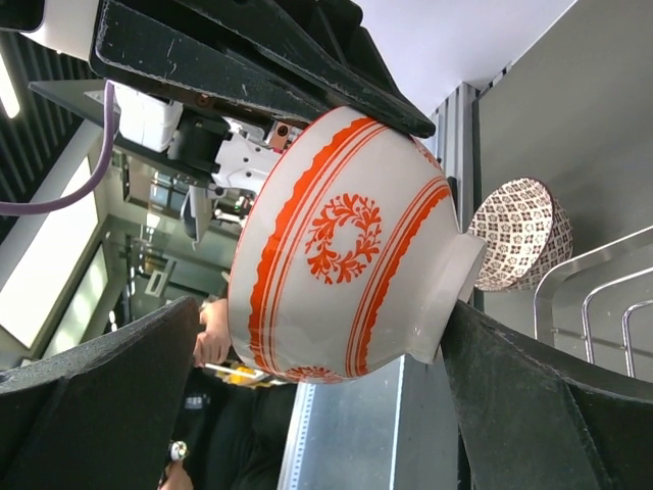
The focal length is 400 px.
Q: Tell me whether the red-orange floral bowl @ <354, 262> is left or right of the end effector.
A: Right
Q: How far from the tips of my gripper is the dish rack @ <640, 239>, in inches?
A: 7.3 inches
